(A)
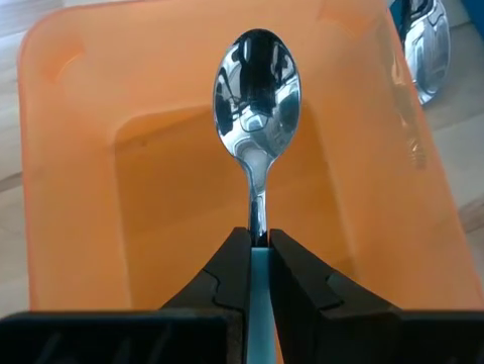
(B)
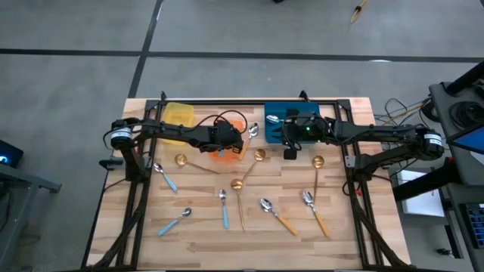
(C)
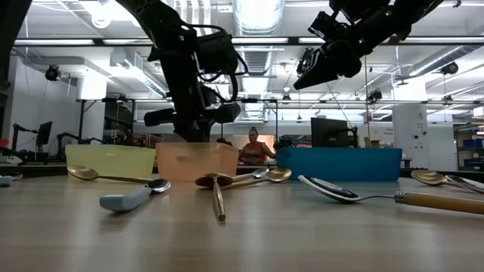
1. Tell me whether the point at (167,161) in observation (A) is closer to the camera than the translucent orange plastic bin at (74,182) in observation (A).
No
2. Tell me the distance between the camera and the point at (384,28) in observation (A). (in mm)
Around 118 millimeters
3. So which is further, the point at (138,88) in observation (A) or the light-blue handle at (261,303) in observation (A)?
The point at (138,88) in observation (A)
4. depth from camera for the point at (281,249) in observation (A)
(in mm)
Around 88 millimeters
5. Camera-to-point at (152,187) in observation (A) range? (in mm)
Around 162 millimeters
